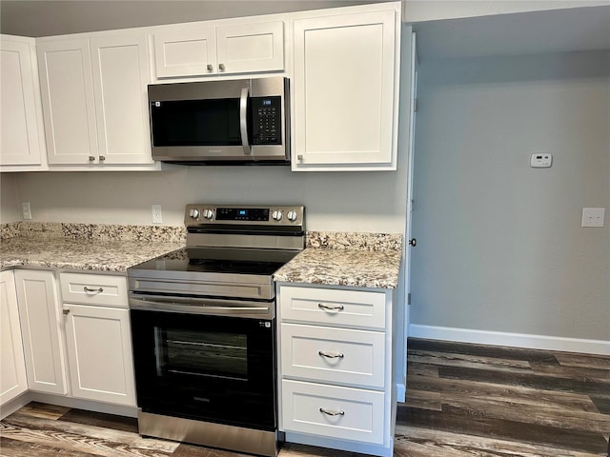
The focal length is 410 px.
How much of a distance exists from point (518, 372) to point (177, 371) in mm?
2167

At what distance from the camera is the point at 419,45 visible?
2488mm

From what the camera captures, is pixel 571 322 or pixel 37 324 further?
pixel 571 322

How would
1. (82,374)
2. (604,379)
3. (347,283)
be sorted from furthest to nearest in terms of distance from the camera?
(604,379) → (82,374) → (347,283)

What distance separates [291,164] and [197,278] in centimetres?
75

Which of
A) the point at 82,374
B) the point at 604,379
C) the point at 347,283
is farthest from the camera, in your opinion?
the point at 604,379

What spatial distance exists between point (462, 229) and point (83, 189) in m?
2.67

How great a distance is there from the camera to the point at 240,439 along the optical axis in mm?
2018

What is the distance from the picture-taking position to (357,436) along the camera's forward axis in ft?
6.23

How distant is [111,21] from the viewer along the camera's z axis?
8.46 ft

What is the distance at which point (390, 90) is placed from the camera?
194cm

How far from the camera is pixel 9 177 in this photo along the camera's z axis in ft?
9.23

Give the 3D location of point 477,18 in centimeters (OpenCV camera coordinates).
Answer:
(85, -103, 204)

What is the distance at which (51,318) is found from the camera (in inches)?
86.8

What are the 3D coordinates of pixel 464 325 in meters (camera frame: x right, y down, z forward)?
(1.22, 0.74, 3.16)

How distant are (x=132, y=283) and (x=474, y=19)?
213cm

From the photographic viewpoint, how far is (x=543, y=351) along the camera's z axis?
3.01 meters

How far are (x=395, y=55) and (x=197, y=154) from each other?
109 cm

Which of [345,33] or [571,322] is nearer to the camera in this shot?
[345,33]

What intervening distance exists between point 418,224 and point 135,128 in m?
2.04

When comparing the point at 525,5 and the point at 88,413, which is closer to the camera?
the point at 525,5

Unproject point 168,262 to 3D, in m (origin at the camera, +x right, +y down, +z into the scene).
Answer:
(-0.70, 0.17, 2.12)

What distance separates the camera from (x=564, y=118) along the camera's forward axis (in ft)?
9.05
